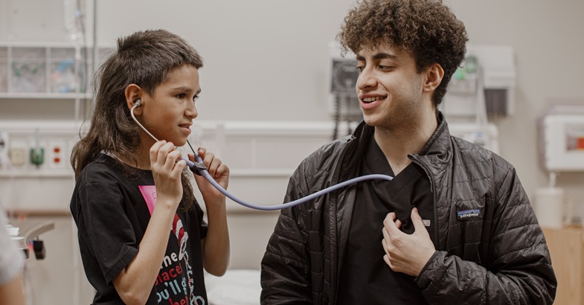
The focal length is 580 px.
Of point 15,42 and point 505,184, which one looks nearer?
point 505,184

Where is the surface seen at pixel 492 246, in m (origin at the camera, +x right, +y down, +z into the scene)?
(0.50, 0.24, 1.48)

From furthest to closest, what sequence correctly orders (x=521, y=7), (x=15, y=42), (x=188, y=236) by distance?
1. (x=521, y=7)
2. (x=15, y=42)
3. (x=188, y=236)

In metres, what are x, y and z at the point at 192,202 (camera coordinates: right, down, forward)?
(-0.24, 0.12, 1.40)

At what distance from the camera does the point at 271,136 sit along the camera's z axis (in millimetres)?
2788

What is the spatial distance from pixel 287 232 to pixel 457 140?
1.74 ft

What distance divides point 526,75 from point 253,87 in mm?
1420

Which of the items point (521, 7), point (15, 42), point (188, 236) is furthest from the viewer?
point (521, 7)

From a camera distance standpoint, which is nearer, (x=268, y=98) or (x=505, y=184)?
(x=505, y=184)

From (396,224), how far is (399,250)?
0.29ft

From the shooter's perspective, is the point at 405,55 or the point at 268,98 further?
the point at 268,98

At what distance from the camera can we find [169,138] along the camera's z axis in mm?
1327

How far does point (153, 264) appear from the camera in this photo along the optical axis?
114 cm

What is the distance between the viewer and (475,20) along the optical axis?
9.90ft

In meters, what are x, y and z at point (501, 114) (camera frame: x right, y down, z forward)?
(1.06, -0.19, 3.00)

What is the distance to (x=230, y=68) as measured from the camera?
2.81 m

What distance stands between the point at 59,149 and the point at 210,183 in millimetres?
1484

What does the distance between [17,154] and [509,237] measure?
208cm

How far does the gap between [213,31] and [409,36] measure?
58.6 inches

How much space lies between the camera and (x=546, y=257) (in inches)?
56.2

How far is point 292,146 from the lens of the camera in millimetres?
2815

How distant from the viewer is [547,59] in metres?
3.09

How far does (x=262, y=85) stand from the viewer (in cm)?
283
